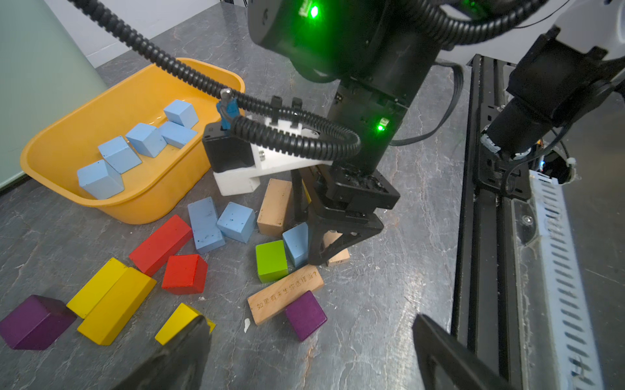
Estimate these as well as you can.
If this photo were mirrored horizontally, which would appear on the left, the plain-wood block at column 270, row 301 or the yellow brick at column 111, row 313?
The plain-wood block.

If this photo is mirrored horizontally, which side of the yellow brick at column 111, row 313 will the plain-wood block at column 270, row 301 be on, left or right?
Left.

